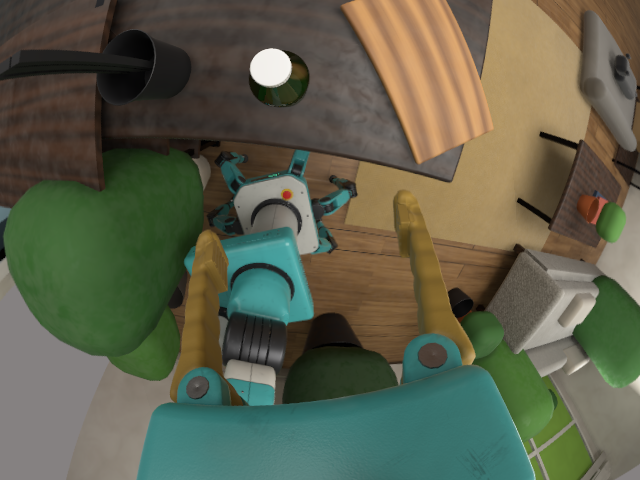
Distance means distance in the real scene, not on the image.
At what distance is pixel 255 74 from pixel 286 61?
0.090 ft

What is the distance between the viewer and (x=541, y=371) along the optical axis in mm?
1305

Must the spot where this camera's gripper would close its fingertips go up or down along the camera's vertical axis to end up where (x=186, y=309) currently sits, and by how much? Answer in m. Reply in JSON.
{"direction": "down", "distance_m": 0.042}

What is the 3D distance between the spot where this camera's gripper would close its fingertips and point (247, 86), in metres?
0.32

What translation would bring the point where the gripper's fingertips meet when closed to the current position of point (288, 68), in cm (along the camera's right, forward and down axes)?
(-1.6, -0.8, -13.0)

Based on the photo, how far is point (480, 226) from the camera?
154.6 centimetres

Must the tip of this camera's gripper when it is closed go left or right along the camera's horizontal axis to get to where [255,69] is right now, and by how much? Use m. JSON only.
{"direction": "left", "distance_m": 0.043}

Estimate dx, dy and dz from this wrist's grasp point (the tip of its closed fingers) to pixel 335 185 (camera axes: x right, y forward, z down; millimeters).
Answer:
(95, 1183, -293)

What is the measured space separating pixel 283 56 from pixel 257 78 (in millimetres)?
28

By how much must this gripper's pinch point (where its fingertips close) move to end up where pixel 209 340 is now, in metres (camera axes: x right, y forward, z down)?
(-0.039, -0.080, 0.052)

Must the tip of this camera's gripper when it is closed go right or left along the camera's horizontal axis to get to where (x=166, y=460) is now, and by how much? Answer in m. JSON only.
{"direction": "left", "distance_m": 0.029}

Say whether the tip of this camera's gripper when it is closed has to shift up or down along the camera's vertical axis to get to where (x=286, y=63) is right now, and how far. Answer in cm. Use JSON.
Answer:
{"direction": "up", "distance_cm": 13.4}

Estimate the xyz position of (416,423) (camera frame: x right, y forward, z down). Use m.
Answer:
(0.021, 0.041, 0.040)

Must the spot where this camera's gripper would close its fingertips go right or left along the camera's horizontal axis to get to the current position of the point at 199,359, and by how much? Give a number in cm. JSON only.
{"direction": "left", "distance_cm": 3.6}

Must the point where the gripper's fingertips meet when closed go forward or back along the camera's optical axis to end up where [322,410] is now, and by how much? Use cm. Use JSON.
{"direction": "back", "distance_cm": 12.7}

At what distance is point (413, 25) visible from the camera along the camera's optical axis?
292mm

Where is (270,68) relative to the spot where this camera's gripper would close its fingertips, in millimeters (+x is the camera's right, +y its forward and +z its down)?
(-30, -9, -131)

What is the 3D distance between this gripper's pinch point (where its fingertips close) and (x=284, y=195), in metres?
0.78

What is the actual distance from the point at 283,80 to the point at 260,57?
0.094 ft

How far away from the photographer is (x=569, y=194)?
3.254ft
